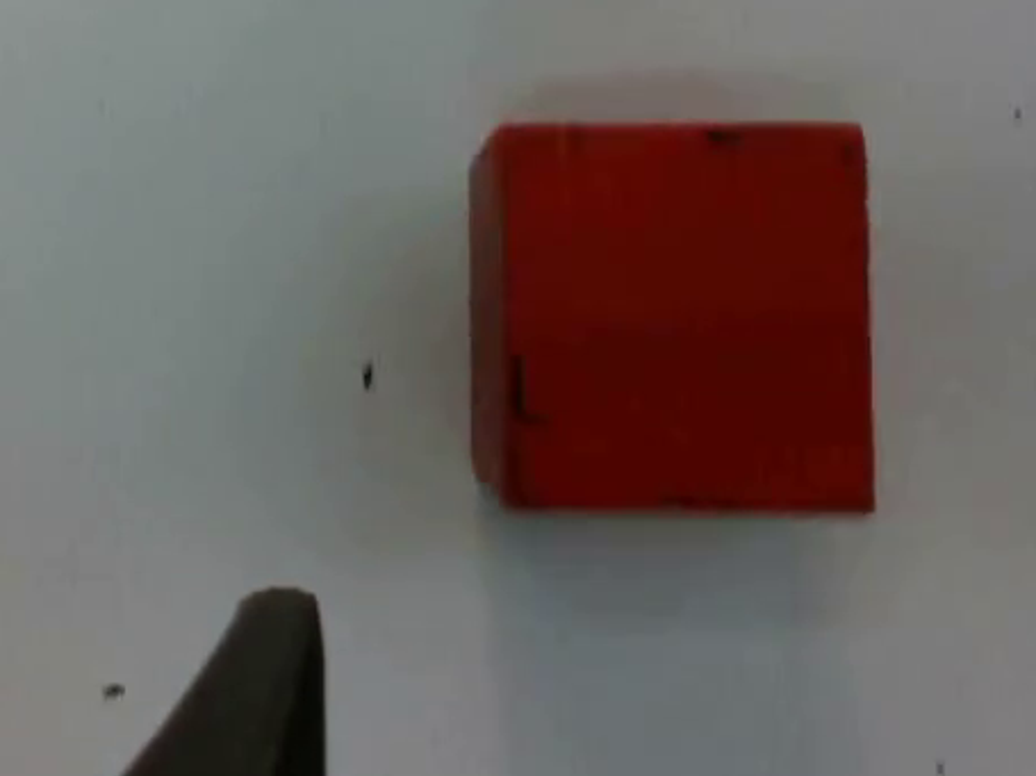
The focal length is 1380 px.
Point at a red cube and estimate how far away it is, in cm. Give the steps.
Location: (675, 315)
Edge pixels: (672, 124), (672, 510)
Size in the image = 510 - 124 = 386 px
Actual size: about 5.0 cm
Distance = focal length * actual size / size in the image = 1380 * 5.0 / 386 = 17.9 cm
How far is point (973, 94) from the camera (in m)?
0.23
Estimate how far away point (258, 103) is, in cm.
22.6
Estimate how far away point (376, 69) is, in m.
0.23
